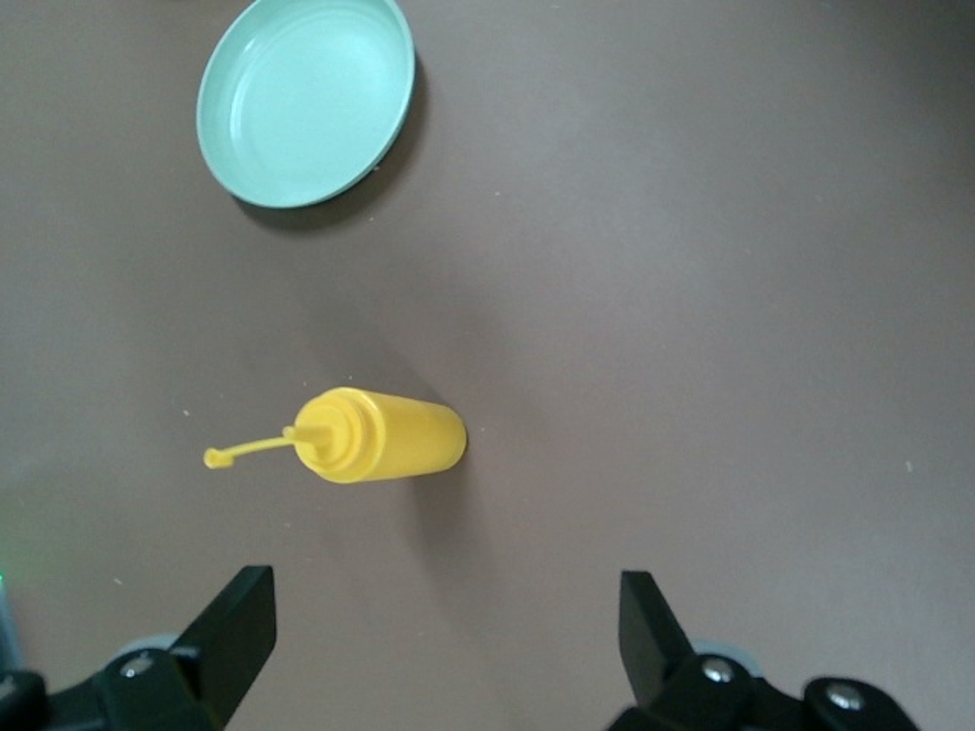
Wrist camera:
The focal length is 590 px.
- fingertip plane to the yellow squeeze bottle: 130 mm
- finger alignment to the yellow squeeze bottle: Left by 55 mm / up by 12 mm
